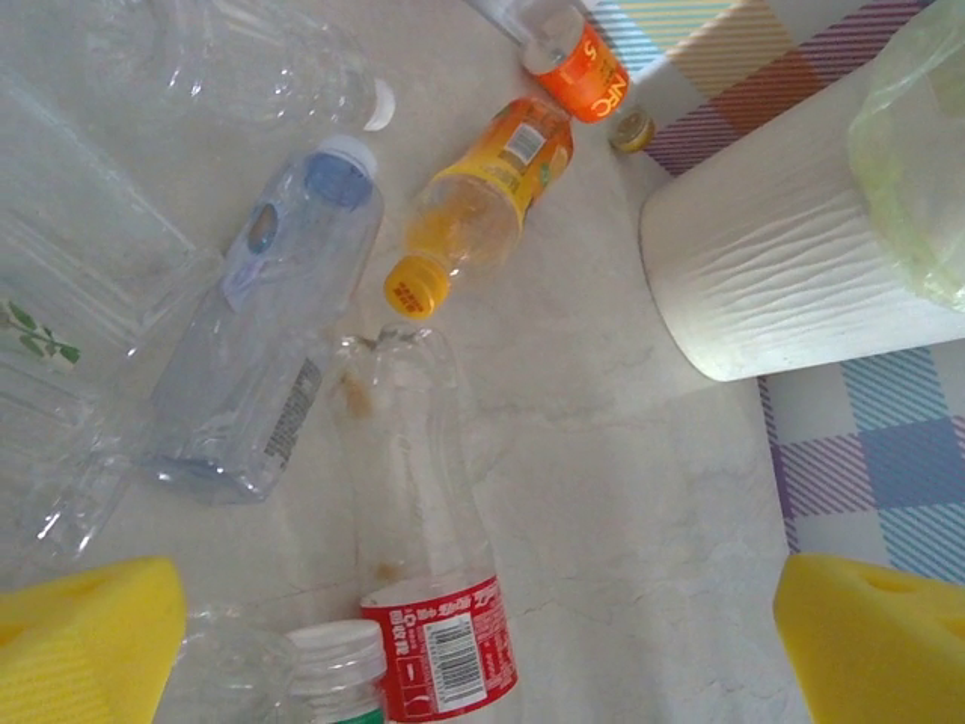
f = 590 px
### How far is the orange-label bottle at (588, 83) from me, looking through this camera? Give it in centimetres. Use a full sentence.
The distance between the lens and the orange-label bottle at (588, 83) is 49.3 cm.

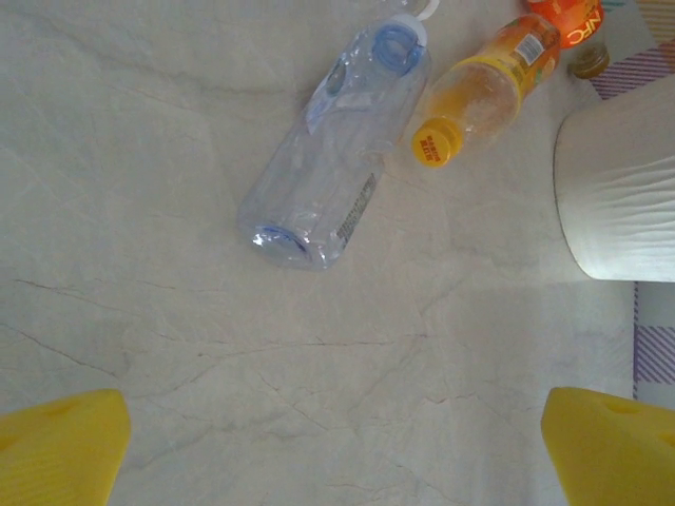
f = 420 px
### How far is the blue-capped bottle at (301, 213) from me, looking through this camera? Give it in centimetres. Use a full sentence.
The distance between the lens and the blue-capped bottle at (301, 213) is 19.0 cm.

